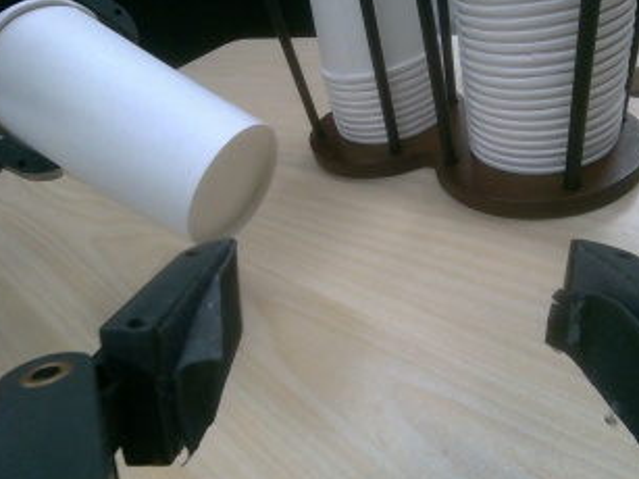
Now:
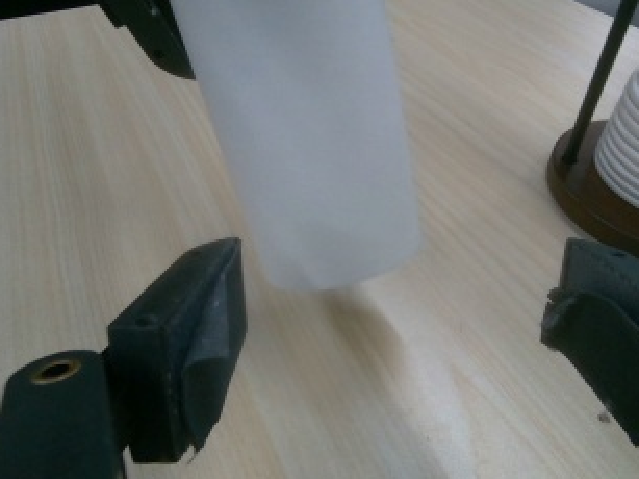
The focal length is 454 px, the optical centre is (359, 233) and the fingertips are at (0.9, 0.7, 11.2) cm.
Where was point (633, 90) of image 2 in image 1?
[322, 72]
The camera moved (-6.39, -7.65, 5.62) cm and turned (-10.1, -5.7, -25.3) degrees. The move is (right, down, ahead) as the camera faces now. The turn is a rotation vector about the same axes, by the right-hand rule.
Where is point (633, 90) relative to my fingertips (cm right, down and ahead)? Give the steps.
Same point in image 1: (322, 72)
Lens distortion: small
Corrected for the turn = (322, 72) rotated by (10.1, 5.7, 25.3) degrees = (462, -14)
Parallax in x = 462 - 633 = -171 px
Pixels from centre = 462 - 359 = 103 px
Depth = (focal length × move right - pixels from centre × move ahead) / parallax = (454 × (-6.39) - 103 × 5.62) / (-171) = (-2901.06 - 578.86) / (-171) = -3479.92 / (-171) = 20.4 cm
Right of the camera ≈ 12.5 cm
Down from the camera ≈ -6.5 cm
From the fingertips = (right, down, depth) - fingertips = (12.5, -6.5, 20.4) - (0.9, 0.7, 11.2) = (11.6, -7.2, 9.2) cm
Between the fingers? no
